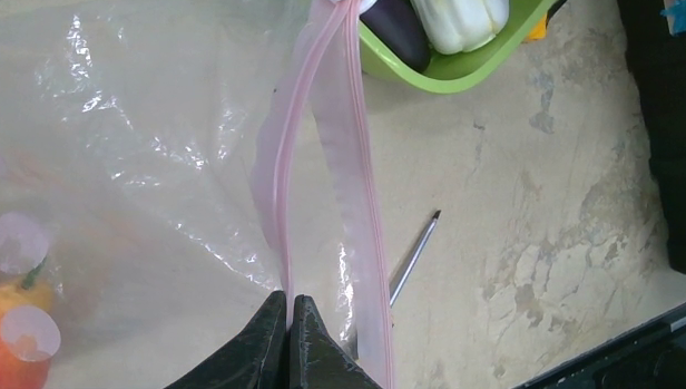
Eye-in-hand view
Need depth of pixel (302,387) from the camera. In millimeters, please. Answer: 75mm.
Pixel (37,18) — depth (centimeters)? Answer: 28.5cm.
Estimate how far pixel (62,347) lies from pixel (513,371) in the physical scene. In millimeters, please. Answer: 394mm.
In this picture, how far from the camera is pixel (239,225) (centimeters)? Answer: 32.3cm.
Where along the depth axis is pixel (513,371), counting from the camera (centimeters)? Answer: 46.6cm.
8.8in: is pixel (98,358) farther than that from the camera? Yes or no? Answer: Yes.
